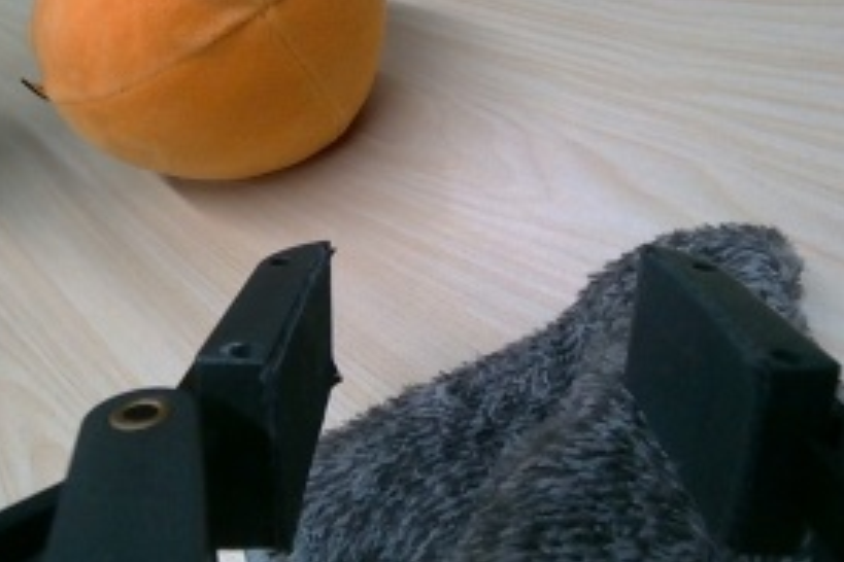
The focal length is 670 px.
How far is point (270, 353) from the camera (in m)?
0.073
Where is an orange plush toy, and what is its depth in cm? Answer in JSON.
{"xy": [211, 16], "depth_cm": 20.0}
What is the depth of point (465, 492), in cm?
14.2
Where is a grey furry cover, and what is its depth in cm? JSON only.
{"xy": [496, 501], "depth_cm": 11.3}
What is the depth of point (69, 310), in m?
0.257
